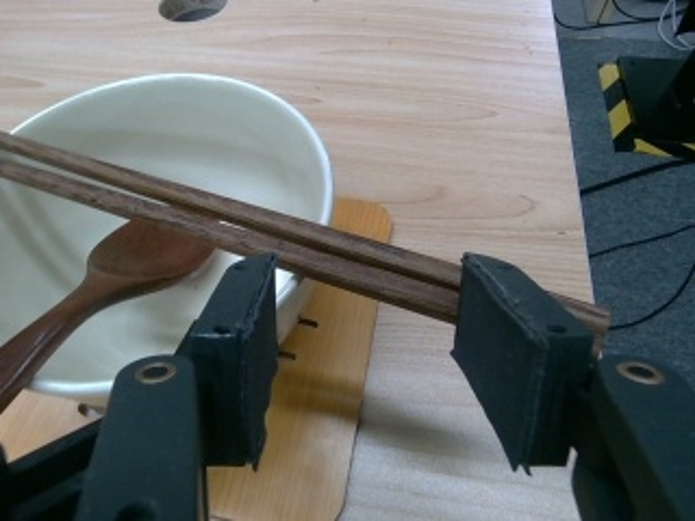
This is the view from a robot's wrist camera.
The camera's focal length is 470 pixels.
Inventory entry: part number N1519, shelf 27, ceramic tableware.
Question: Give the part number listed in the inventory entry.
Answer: The part number is N1519.

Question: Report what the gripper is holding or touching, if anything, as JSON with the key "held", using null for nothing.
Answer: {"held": null}

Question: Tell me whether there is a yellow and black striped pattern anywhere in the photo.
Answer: Yes, there is a yellow and black striped pattern near the top right.

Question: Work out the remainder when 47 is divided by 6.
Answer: The remainder is 5.

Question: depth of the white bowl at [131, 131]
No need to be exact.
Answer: ~179mm

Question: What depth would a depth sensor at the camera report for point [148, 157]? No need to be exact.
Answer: ~187mm

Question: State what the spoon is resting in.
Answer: The spoon is resting in the white bowl.

